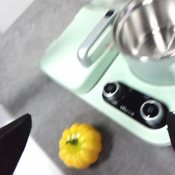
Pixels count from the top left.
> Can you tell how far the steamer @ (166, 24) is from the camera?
31.8 cm
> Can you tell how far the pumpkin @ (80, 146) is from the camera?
34.3 cm
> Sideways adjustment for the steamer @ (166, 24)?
11.4 cm to the right
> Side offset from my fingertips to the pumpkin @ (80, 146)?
3.3 cm to the left
